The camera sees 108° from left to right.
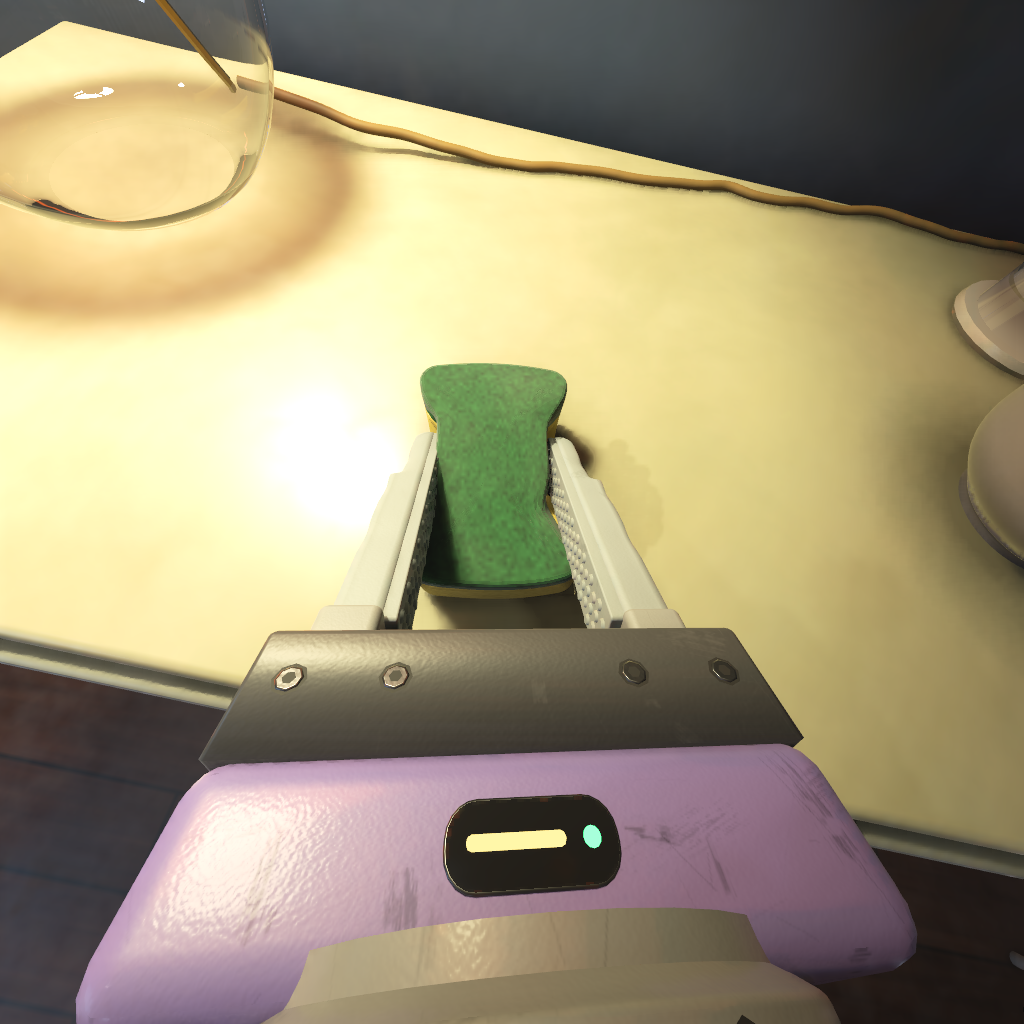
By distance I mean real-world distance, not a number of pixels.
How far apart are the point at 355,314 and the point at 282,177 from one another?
13.6 centimetres

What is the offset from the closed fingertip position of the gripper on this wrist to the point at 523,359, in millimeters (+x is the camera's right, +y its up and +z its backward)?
(14, 59, -41)

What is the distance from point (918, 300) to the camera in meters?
0.263

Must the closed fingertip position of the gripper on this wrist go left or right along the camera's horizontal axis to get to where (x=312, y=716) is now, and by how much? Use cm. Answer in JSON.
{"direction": "left", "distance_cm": 1.9}

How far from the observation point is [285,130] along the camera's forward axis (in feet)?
0.877

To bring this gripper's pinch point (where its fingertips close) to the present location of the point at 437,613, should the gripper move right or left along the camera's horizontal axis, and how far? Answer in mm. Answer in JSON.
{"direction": "left", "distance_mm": 23}

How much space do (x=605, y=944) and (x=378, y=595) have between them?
0.214ft

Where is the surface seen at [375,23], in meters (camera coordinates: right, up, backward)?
(-0.105, 0.375, -0.283)

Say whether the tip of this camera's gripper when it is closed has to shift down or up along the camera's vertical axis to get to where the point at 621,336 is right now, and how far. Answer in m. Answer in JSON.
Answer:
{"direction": "up", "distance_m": 0.078}

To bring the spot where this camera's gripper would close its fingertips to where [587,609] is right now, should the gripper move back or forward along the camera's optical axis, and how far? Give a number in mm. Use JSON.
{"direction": "back", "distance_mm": 69}

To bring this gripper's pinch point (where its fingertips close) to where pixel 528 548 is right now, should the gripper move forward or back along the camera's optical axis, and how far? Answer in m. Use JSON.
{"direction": "back", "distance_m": 0.034}

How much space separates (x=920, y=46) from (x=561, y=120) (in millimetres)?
241

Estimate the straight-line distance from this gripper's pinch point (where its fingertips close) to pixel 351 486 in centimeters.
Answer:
6.7

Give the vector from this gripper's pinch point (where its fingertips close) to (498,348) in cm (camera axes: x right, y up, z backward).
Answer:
(0.0, 6.5, -4.2)

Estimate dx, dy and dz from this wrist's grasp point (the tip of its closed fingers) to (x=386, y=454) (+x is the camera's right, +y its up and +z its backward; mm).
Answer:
(-52, 1, -10)

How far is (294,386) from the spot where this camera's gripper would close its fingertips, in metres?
0.110

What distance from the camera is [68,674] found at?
0.465 feet

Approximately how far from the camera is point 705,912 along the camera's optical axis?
0.109ft

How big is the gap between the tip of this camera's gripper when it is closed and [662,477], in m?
0.086

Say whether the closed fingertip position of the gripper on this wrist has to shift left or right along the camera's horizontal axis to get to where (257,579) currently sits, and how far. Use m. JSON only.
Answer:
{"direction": "left", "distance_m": 0.095}
